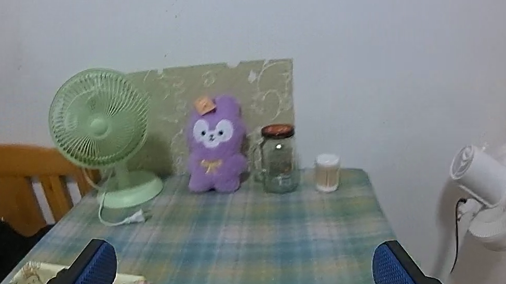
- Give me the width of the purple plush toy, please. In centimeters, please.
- 12.1 centimetres
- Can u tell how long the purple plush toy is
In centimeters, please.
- 21.4 centimetres
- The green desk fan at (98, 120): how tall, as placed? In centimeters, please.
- 29.7 centimetres
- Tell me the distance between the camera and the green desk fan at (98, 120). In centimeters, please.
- 57.5 centimetres
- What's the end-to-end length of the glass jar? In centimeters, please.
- 14.9 centimetres
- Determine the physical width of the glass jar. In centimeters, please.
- 7.9 centimetres
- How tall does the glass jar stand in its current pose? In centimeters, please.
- 13.9 centimetres
